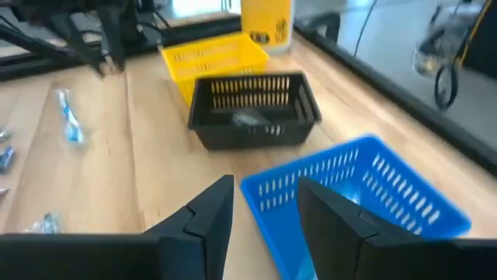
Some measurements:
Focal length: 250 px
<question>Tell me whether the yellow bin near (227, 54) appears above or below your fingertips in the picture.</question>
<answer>above</answer>
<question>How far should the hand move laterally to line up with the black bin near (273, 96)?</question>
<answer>31 mm to the right</answer>
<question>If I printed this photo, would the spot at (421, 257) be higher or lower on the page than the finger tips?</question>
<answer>lower</answer>
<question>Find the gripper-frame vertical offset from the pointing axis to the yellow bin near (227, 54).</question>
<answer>42 mm up</answer>
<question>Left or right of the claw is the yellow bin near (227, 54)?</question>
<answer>left</answer>
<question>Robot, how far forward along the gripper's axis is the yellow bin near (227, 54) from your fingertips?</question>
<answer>399 mm</answer>
